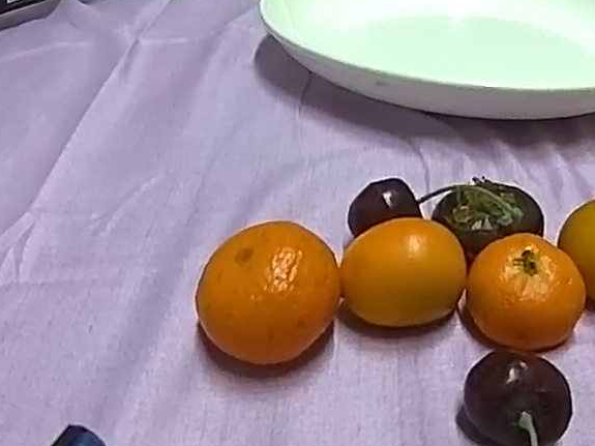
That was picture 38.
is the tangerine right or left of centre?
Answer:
Right
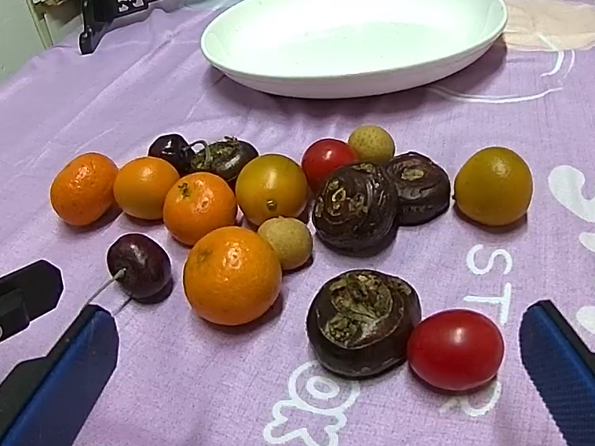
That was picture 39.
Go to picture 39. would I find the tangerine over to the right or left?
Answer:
Left
